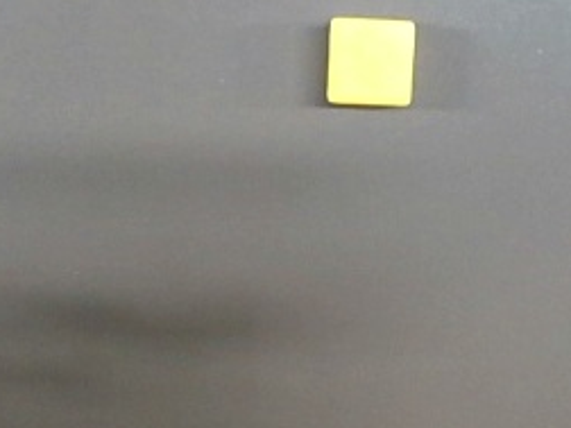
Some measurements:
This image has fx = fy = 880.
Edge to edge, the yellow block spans 5.0 centimetres.
